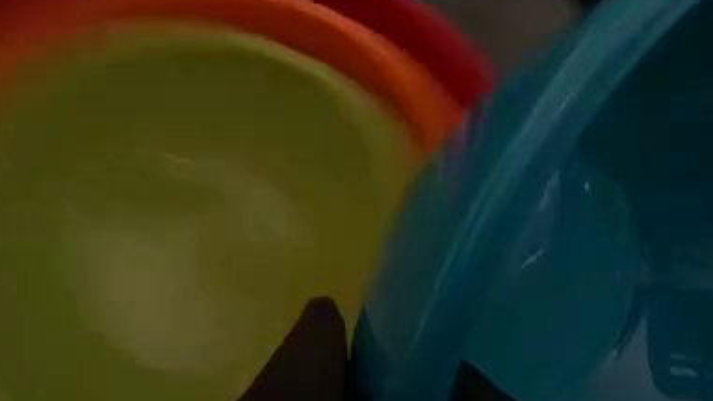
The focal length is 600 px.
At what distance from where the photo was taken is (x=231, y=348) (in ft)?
0.70

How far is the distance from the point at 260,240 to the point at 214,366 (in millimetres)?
57

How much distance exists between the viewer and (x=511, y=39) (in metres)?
0.42

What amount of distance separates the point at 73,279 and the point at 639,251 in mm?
188

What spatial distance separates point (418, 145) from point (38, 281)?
0.15 meters

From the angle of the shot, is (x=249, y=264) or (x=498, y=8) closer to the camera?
(x=249, y=264)

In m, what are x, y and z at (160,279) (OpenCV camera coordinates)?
(-0.077, 0.031, 0.226)

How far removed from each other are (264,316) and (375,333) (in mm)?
148

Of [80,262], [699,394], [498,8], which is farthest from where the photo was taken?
[498,8]

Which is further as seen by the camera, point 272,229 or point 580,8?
point 580,8

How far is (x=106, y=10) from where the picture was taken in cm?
25.2

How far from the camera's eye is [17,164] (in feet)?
0.76

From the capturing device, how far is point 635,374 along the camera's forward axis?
16.3 cm

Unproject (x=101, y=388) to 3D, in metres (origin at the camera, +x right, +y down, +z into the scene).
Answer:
(-0.086, 0.063, 0.191)

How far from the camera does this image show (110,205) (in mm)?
237

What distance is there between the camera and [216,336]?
8.48 inches

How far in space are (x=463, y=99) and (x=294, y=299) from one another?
10.6 centimetres

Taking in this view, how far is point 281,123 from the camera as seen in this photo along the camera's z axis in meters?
0.26

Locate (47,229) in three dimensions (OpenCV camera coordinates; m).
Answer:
(-0.123, 0.011, 0.225)

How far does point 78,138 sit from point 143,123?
0.03m

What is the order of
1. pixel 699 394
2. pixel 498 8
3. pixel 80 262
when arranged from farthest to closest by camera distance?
1. pixel 498 8
2. pixel 80 262
3. pixel 699 394

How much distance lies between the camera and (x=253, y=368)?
0.21 metres
